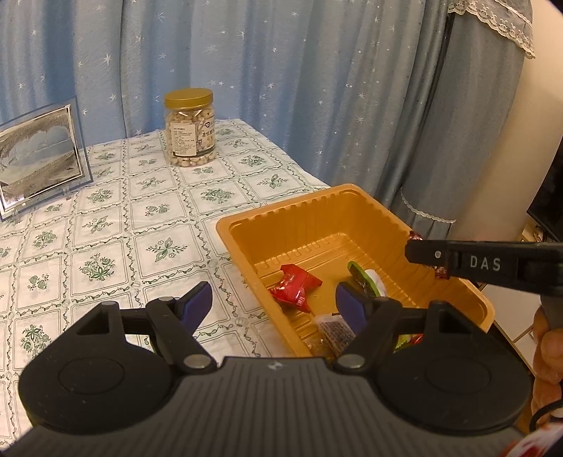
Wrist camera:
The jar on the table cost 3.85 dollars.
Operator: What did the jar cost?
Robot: 3.85 dollars
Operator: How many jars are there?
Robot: One
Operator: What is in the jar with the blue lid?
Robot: The jar's lid is gold, not blue.
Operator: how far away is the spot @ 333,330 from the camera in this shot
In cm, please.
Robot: 23.3 cm
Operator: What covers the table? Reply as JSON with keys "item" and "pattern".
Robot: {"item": "tablecloth", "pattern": "leafy sprigs in a grid"}
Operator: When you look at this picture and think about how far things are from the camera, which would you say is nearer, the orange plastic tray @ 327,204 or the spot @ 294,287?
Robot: the spot @ 294,287
